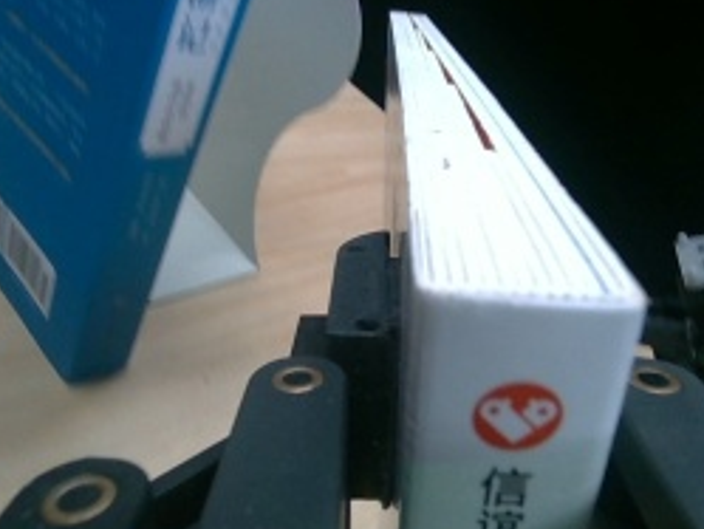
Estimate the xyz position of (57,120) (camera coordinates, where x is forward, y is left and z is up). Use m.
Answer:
(0.212, 0.100, 0.050)

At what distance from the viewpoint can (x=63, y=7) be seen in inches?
7.52

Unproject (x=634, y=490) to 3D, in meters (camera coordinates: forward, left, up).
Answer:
(0.062, -0.029, -0.023)

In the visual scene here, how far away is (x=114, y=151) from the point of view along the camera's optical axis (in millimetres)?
197

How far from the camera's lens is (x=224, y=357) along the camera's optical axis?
0.309 meters

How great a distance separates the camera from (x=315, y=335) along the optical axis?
8.9 centimetres

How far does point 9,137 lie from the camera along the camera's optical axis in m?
0.235

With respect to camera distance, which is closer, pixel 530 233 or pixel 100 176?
pixel 530 233

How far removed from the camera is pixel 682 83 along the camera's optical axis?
1032 millimetres

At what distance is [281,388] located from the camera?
0.074 metres

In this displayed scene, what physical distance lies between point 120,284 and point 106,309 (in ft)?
0.045

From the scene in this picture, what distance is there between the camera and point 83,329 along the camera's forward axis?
0.242 metres

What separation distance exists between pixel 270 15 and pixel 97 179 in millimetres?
156

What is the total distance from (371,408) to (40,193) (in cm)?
19.7

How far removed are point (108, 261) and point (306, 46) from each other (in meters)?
0.152

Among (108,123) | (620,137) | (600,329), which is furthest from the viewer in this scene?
(620,137)

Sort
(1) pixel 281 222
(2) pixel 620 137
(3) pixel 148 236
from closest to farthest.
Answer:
1. (3) pixel 148 236
2. (1) pixel 281 222
3. (2) pixel 620 137

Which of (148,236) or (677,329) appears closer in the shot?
(148,236)

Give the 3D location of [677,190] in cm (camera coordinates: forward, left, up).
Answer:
(107.4, -58.5, 13.2)

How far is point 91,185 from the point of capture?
0.691 ft

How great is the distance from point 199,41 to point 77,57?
45mm

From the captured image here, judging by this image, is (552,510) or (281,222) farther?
(281,222)

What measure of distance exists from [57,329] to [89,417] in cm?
3.8
